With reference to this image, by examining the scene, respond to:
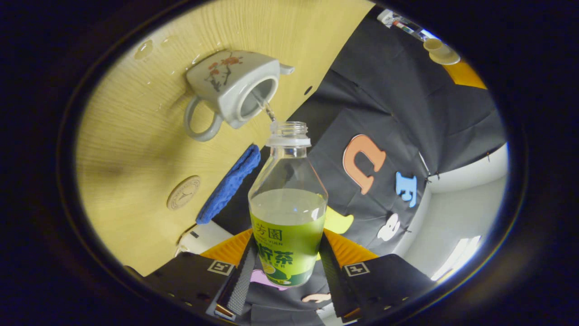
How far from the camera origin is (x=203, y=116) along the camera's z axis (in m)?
0.163

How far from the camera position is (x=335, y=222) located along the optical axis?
688 mm

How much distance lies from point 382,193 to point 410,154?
0.556 meters

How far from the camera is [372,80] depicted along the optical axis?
0.657 metres

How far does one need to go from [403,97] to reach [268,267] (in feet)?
3.467

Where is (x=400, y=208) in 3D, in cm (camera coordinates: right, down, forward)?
(86.5, 37.7, 86.1)

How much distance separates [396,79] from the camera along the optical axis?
0.492 meters

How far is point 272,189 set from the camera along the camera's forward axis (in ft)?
0.313

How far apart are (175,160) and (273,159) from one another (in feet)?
0.543

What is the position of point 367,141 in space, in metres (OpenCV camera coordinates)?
(0.467, -0.173, 0.785)

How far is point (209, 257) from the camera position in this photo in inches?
2.76

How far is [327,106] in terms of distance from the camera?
28.95 inches

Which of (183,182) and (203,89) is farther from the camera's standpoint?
(183,182)

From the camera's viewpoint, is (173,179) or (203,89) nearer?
(203,89)

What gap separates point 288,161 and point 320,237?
3.06 inches

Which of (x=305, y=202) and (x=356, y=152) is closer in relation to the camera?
(x=305, y=202)

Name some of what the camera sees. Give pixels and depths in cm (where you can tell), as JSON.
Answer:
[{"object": "uncapped water bottle", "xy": [288, 199]}, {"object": "wooden table", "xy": [131, 149]}, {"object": "round coaster", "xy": [183, 192]}, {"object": "white teapot", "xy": [233, 90], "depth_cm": 7.5}]

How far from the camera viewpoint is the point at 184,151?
0.169 m
